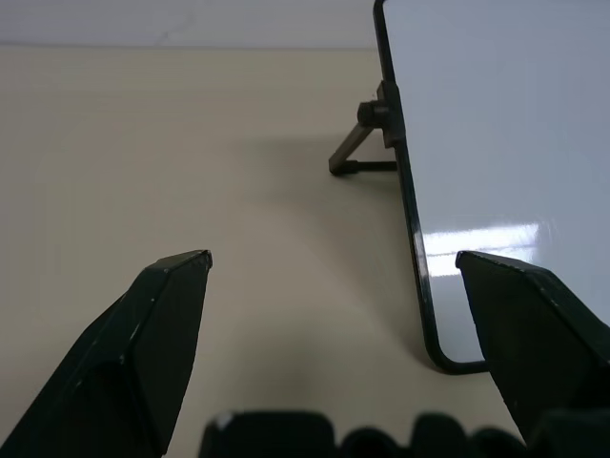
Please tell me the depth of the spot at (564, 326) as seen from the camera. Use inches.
2.5 inches
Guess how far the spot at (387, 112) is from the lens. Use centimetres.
17.6 centimetres
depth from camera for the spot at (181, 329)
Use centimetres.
7.8 centimetres
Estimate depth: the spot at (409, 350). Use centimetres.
17.7 centimetres
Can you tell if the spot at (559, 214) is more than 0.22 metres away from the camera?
no
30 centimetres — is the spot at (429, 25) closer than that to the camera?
yes
